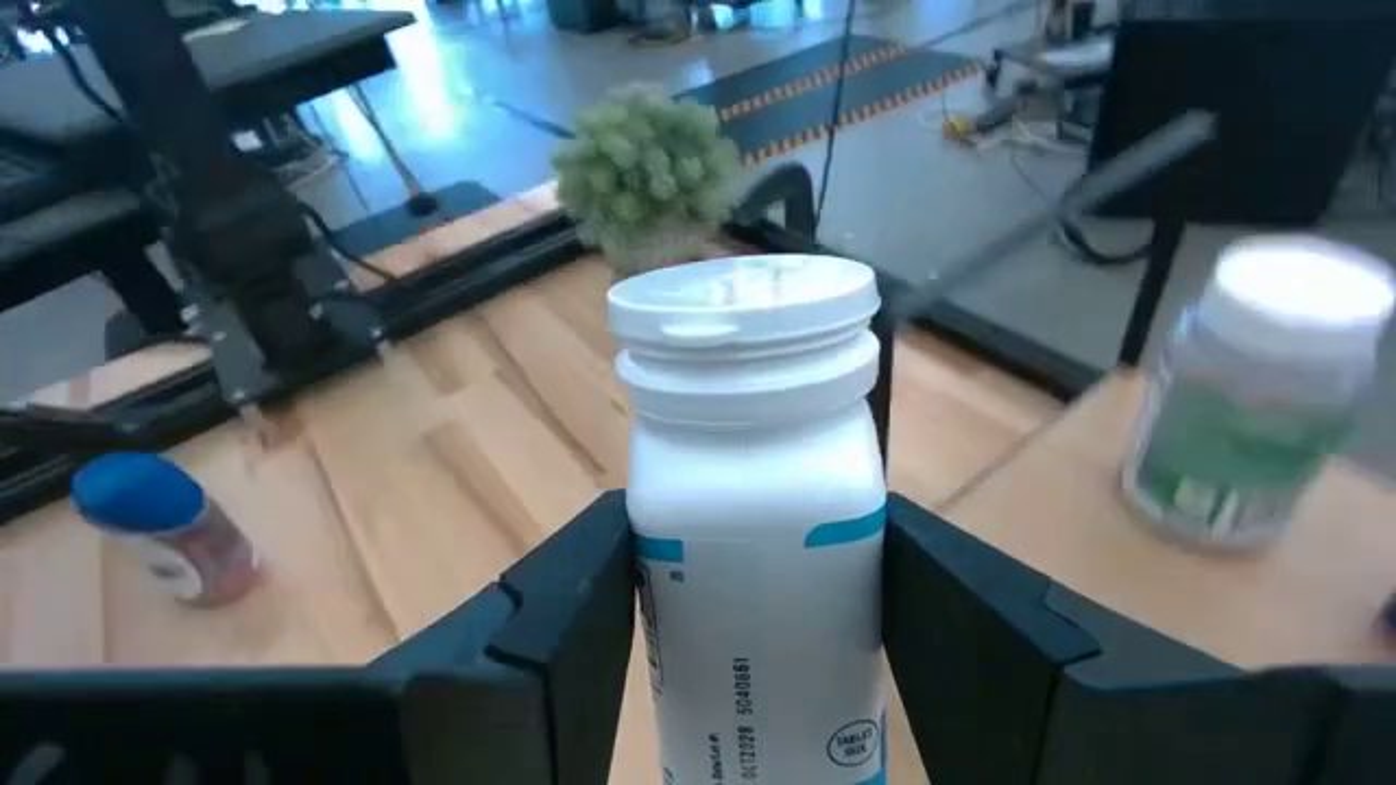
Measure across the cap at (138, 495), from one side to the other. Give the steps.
Physical size ~ 4.1 cm
Edge pixels: (138, 454), (138, 533)
Size in the image = 533 - 454 = 79 px
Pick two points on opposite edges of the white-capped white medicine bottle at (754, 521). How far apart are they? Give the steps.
Physical size ~ 3.3 cm
Edge pixels: (634, 526), (885, 517)
Size in the image = sqrt((885 - 634)**2 + (526 - 517)**2) = 251 px
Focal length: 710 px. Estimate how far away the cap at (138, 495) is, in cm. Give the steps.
Depth = focal length * physical size / size in the image = 710 * 4.1 / 79 = 36.8 cm
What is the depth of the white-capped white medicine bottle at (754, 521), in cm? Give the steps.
Depth = focal length * physical size / size in the image = 710 * 3.3 / 251 = 9.3 cm
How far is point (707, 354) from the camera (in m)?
0.09
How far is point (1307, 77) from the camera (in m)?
1.66
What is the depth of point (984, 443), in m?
0.42
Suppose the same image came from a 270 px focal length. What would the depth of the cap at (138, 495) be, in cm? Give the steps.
Depth = focal length * physical size / size in the image = 270 * 4.1 / 79 = 14.0 cm
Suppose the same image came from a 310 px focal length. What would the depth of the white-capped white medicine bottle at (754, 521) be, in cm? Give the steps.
Depth = focal length * physical size / size in the image = 310 * 3.3 / 251 = 4.1 cm
